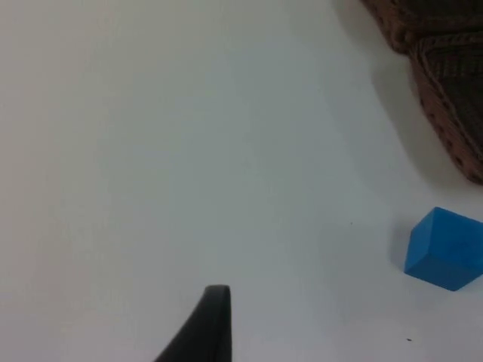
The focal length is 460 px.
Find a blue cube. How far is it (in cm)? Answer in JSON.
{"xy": [444, 248], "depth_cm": 39.2}
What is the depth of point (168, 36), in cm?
55.1
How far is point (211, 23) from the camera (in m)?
0.57
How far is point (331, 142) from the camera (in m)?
0.50
